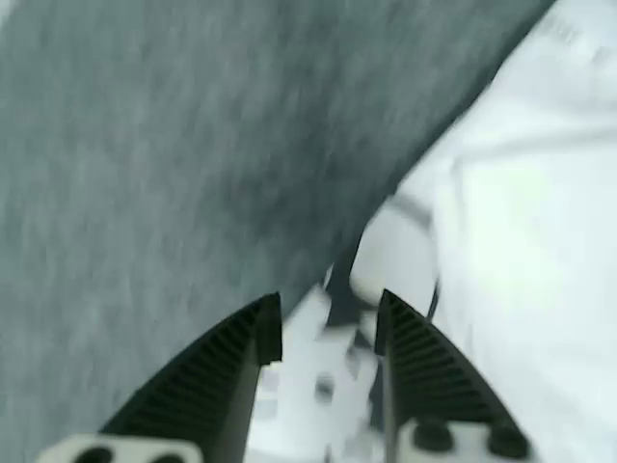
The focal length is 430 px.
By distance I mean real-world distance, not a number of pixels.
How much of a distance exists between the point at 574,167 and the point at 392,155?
0.069 meters

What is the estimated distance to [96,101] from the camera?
0.747 ft

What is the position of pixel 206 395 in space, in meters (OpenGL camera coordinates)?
(-0.021, -0.034, -0.091)

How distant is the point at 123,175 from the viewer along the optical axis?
0.721 feet

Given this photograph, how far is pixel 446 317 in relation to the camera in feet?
0.565

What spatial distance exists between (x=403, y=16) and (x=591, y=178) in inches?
4.15

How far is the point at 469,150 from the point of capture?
171 mm

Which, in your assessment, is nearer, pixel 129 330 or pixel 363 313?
pixel 363 313

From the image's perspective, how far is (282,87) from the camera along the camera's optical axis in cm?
20.7

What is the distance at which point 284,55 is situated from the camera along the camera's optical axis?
0.683ft

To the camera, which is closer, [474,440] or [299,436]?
[474,440]

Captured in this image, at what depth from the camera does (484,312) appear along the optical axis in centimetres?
16.8

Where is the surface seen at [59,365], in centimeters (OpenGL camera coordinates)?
(-12.3, -6.6, -21.6)

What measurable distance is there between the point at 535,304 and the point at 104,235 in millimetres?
197

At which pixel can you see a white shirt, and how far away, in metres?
(540, 221), 0.166 metres

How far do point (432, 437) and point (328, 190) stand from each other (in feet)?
0.445

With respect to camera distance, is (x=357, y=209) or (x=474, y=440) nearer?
(x=474, y=440)

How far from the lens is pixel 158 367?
0.674ft
